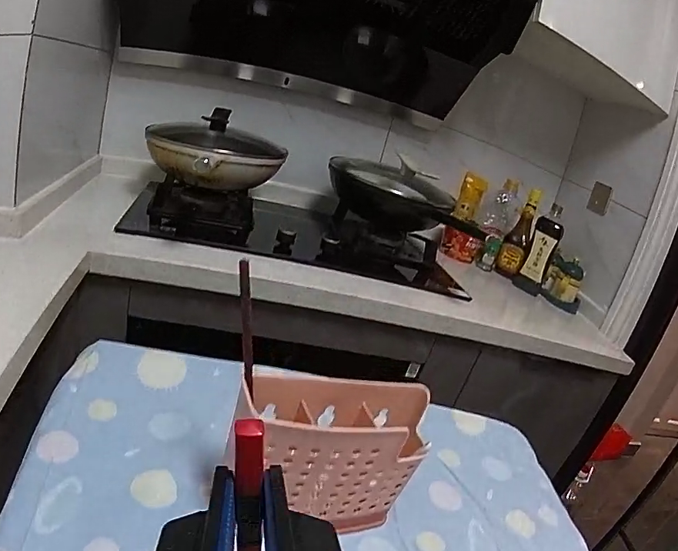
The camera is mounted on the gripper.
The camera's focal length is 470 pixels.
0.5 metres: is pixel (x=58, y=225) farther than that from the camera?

yes

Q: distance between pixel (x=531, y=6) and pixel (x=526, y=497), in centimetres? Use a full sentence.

A string stretched from pixel (x=531, y=6) to pixel (x=526, y=497) would measure 98.4 centimetres.

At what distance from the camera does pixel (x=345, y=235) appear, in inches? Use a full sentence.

Pixel (x=345, y=235) is at a depth of 45.2 inches.

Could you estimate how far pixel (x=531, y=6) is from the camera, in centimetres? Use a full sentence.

The distance between the lens and pixel (x=531, y=6) is 89.3 centimetres.

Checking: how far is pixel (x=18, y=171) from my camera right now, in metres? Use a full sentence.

From the lens, pixel (x=18, y=171) is about 0.647 metres away.

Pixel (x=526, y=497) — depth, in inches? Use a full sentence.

Looking through the camera, pixel (x=526, y=497) is about 22.2 inches away.

